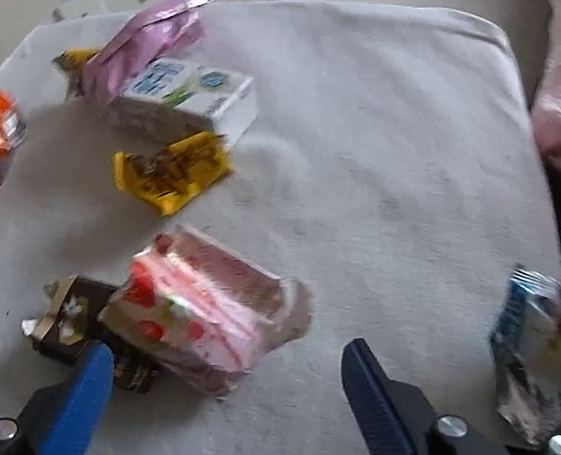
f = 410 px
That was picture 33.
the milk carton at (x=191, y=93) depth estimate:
25.7 centimeters.
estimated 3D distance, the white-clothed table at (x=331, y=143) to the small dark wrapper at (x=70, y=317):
20.0 centimeters.
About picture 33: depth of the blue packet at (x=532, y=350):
17.1 centimeters.
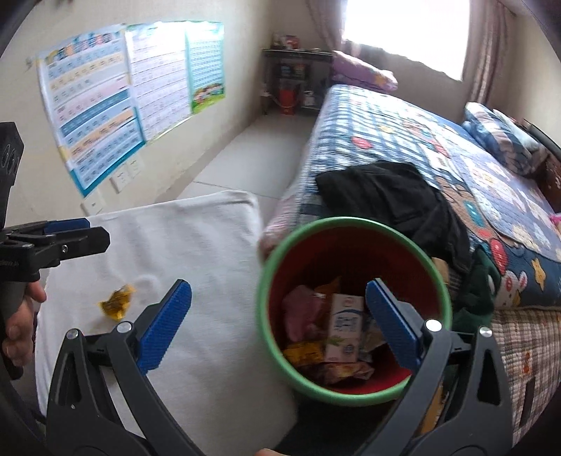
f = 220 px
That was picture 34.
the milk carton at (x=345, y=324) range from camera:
29.1 centimeters.
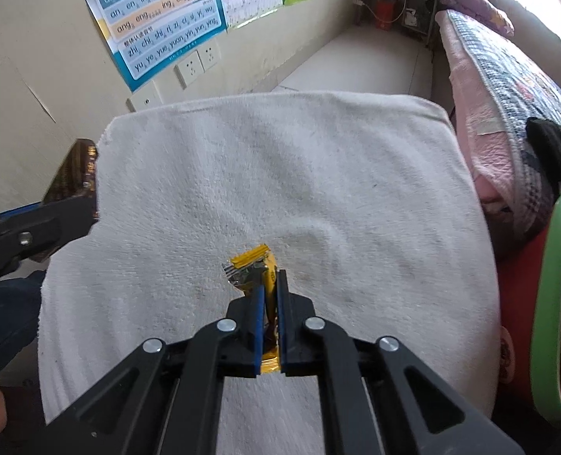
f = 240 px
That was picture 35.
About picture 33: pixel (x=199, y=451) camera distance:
18.6 centimeters.
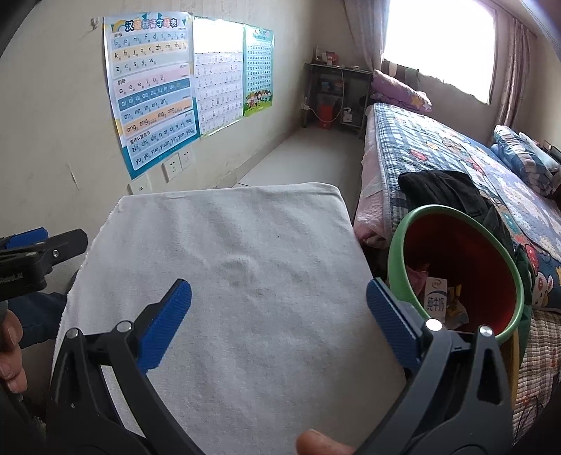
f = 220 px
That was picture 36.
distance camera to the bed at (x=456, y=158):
73.0 centimeters.
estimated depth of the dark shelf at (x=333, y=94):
202.6 centimeters.
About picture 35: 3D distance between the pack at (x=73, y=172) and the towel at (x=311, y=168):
20.6 centimeters.
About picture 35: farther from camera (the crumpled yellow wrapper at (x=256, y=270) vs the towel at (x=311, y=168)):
The towel.
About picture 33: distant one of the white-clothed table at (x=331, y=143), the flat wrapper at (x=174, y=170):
The white-clothed table.
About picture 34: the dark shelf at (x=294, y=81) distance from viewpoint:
194.8 centimeters.
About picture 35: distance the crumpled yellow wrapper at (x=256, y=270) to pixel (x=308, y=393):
11.4 centimeters.
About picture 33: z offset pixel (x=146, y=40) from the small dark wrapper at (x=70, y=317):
6.0 centimeters.
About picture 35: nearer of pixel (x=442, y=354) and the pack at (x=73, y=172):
The pack at (x=73, y=172).
